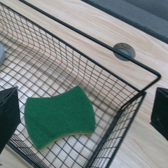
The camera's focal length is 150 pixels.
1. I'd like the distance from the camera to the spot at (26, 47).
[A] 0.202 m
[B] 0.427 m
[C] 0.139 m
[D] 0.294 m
[D]
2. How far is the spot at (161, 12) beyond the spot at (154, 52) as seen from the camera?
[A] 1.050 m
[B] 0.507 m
[A]
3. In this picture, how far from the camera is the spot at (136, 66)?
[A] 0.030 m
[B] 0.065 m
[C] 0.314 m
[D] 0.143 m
[C]
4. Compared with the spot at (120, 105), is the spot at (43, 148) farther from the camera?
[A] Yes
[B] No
[B]
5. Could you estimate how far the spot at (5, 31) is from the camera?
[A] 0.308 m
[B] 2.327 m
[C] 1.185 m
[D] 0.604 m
[A]
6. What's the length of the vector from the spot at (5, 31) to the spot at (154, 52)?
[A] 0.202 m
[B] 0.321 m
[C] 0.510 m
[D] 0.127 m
[B]
